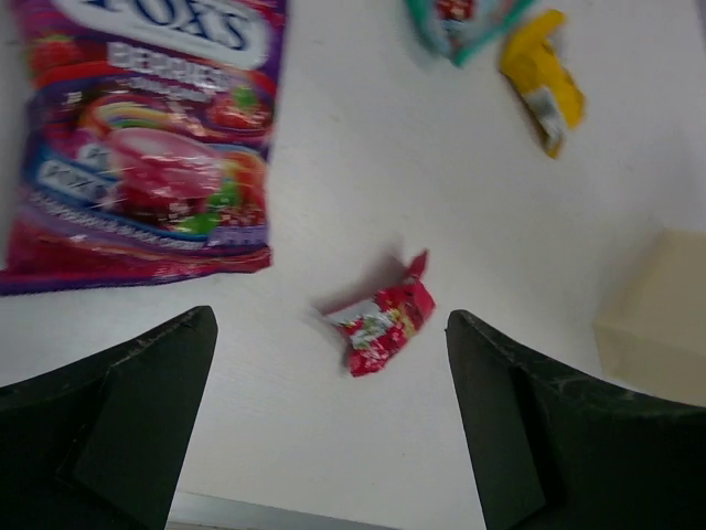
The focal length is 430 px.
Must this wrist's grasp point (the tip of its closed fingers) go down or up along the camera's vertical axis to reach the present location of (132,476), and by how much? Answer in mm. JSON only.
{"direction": "down", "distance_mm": 28}

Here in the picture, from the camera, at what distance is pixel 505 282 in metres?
0.429

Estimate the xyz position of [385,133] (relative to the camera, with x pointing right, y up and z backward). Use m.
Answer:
(0.030, 0.099, -0.314)

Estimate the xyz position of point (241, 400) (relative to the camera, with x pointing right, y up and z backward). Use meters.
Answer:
(-0.070, -0.088, -0.292)

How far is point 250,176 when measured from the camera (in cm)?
23.5

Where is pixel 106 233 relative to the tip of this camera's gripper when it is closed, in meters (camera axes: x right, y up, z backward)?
(-0.105, 0.033, -0.050)

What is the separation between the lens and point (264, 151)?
241 millimetres

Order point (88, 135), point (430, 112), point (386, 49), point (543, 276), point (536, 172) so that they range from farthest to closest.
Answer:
1. point (543, 276)
2. point (536, 172)
3. point (430, 112)
4. point (386, 49)
5. point (88, 135)

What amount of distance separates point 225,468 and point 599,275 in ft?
1.583

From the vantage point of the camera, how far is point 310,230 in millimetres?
295

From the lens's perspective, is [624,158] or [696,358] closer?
[696,358]

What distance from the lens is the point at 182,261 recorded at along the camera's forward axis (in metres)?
0.228

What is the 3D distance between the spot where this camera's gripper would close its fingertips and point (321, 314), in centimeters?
16.6

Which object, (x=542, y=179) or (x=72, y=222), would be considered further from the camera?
(x=542, y=179)

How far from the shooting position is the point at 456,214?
371 millimetres

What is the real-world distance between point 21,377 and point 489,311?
370 mm

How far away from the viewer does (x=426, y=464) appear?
0.418 m

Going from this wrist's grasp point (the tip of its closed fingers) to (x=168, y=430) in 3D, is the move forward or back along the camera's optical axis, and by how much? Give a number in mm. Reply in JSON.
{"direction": "back", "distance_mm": 38}

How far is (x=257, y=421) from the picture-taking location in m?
0.303

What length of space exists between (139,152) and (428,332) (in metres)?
0.272

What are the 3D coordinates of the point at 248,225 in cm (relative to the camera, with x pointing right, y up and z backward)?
(-5.3, 2.4, -24.1)

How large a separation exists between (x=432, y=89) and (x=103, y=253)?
25.7cm

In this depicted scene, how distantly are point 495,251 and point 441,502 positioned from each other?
0.265 metres

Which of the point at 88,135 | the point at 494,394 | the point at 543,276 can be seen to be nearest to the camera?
the point at 494,394

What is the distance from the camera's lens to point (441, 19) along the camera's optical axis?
28.5 cm

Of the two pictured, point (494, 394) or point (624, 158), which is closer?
point (494, 394)

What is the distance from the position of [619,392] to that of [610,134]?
0.509 metres
